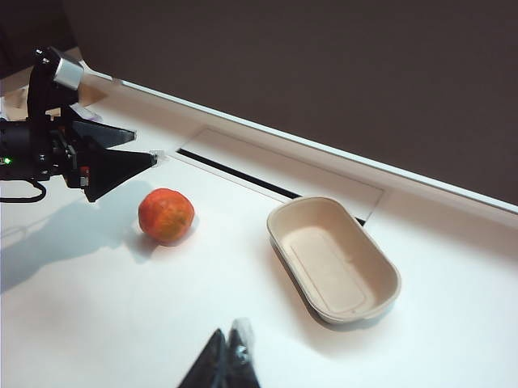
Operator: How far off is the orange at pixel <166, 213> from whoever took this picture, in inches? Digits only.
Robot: 19.3
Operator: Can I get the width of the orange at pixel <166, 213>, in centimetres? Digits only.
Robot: 7.2
